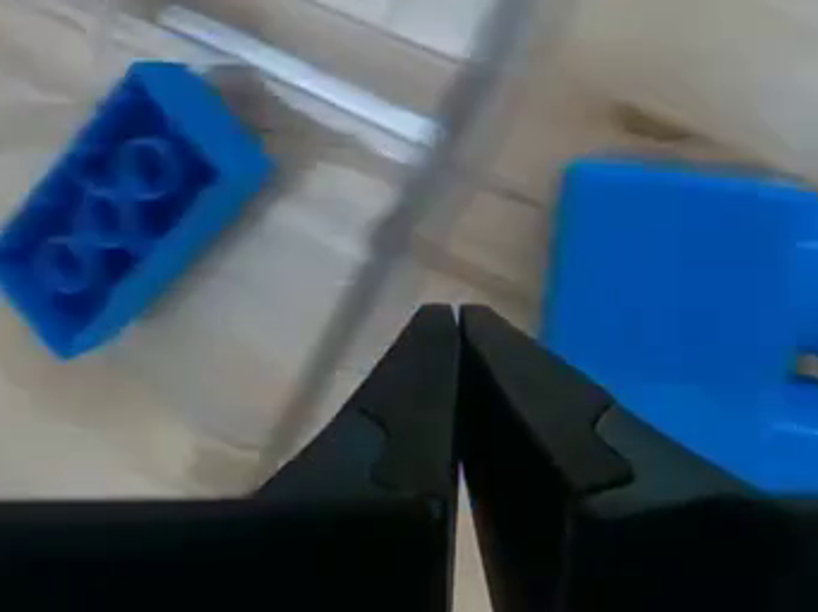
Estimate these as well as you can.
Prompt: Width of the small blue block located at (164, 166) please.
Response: I'd put it at 0.037 meters.

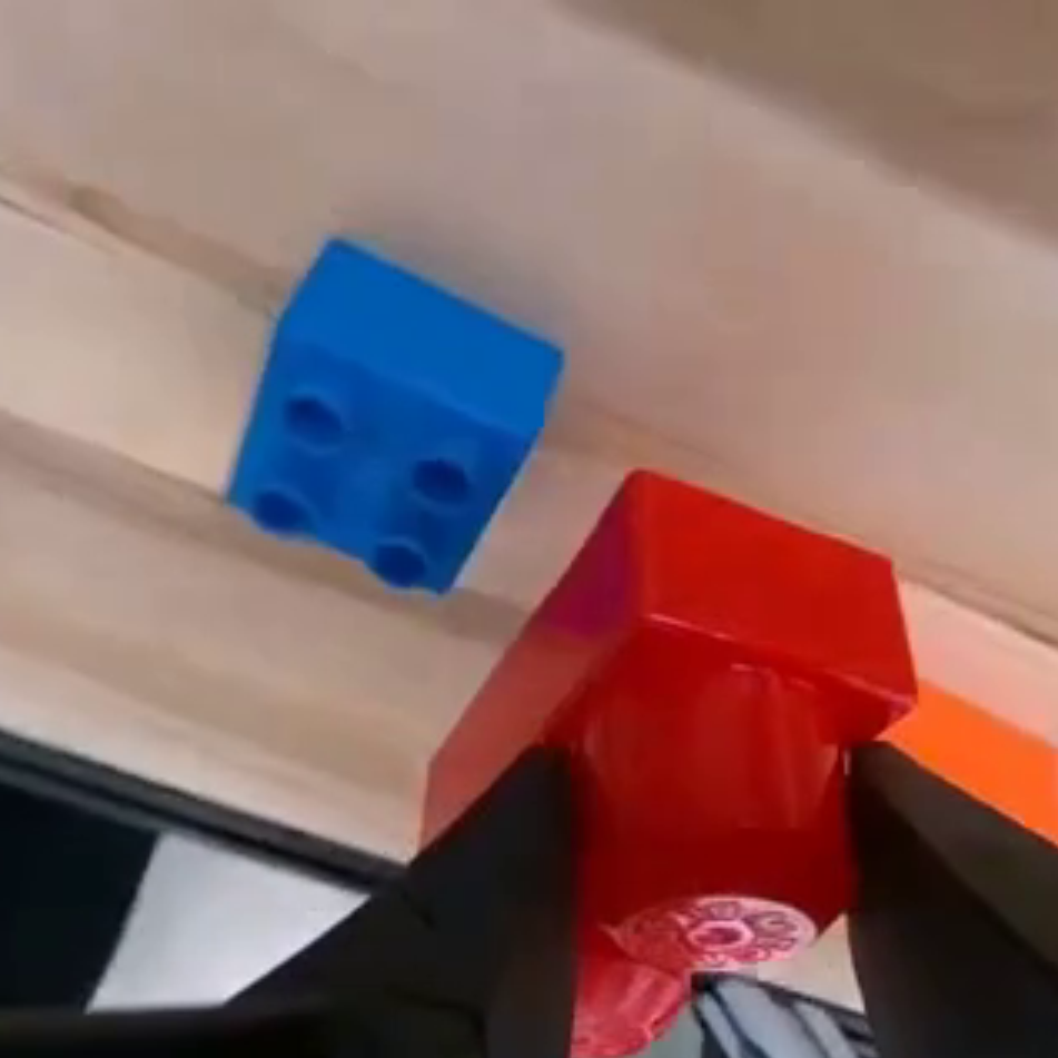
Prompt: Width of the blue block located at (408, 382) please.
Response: I'd put it at 0.031 meters.

